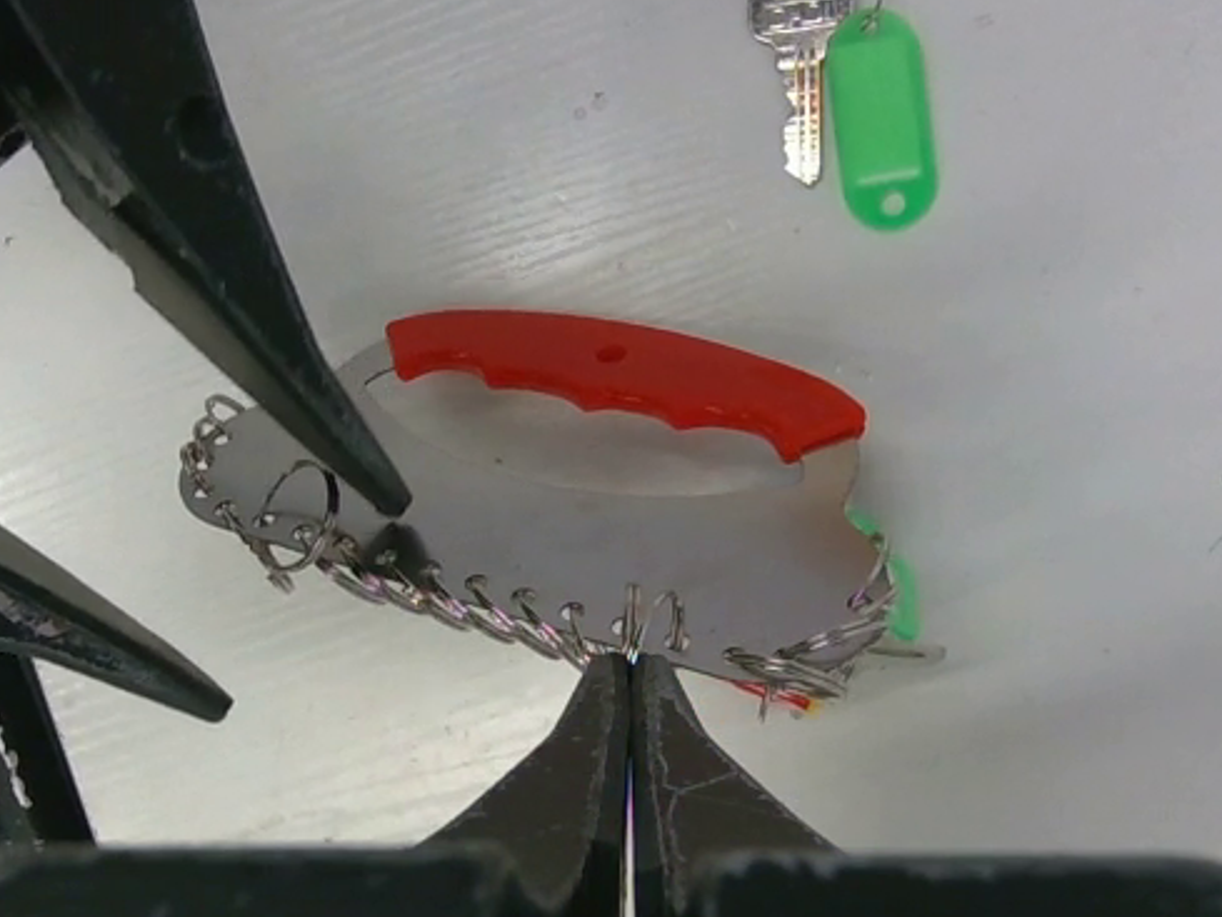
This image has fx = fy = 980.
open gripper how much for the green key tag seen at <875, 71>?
Approximately 2.1 cm
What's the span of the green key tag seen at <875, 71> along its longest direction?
Approximately 4.8 cm
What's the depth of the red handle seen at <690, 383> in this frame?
Approximately 20.9 cm
